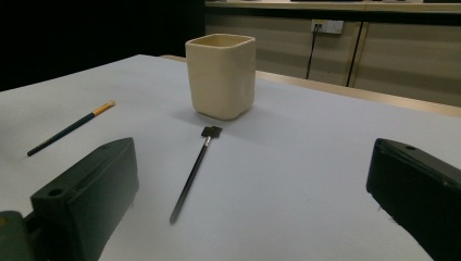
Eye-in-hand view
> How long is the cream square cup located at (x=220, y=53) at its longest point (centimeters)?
13.8 centimeters
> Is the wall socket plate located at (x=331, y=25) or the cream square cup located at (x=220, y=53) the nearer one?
the cream square cup
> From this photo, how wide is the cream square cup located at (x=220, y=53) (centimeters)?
9.8 centimeters
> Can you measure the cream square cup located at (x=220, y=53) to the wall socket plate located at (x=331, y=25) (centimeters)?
128.9 centimeters
